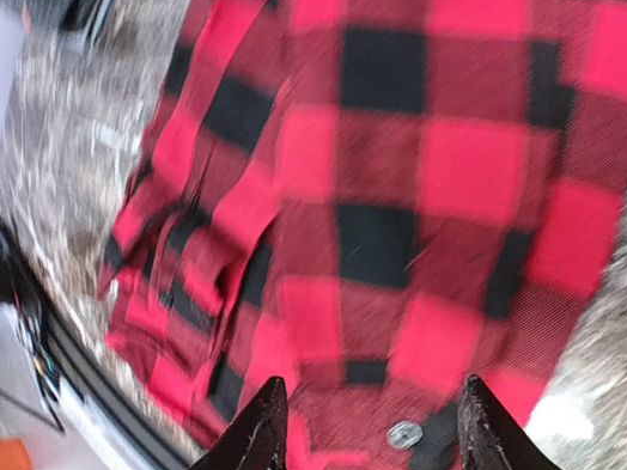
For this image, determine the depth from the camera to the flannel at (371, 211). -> 17.1 cm
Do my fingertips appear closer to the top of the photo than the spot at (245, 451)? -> yes
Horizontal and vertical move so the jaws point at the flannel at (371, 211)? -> 0.1 cm to the left, then 0.5 cm up
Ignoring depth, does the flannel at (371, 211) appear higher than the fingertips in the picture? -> yes
